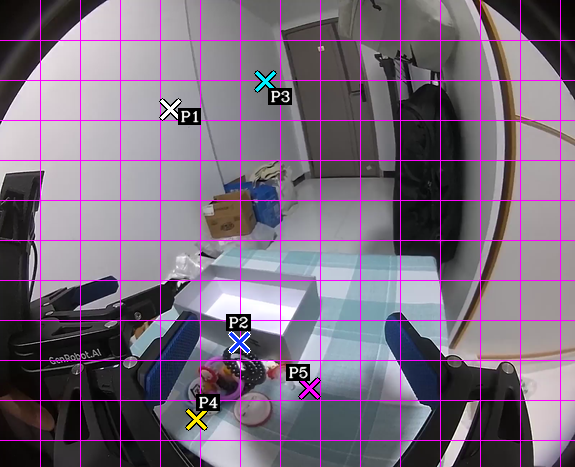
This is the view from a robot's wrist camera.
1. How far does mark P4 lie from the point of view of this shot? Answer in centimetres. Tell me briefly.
About 17.3 cm from the camera.
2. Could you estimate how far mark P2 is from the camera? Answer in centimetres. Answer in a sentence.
The depth is 24.0 cm.
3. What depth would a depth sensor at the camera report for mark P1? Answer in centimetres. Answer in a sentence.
It's about 94.0 cm away.
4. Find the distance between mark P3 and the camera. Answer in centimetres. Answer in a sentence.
It's 169.8 cm away.
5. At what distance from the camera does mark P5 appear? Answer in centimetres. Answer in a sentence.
Mark P5 sits about 20.0 cm away.
